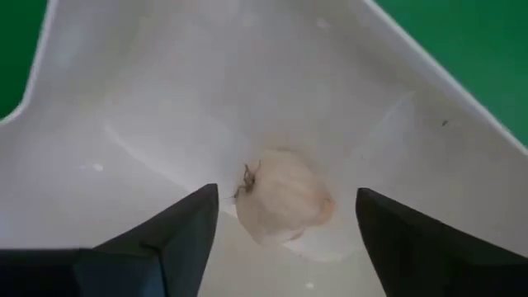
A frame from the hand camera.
Q1. Can you tell me how I should move the hand, sideways, vertically and forward or back, to get to the garlic bulb?
A1. Left by 0.0 centimeters; down by 1.7 centimeters; forward by 2.3 centimeters.

